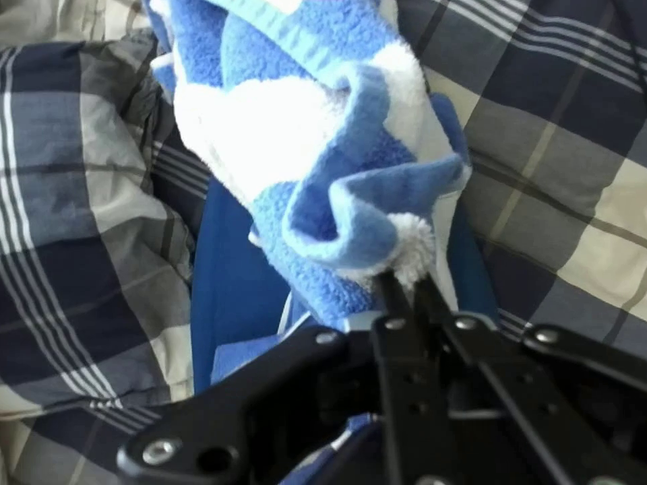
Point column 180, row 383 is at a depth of 54.5 centimeters.
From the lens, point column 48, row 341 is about 49.3 centimeters away.
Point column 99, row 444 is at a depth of 56.3 centimeters.
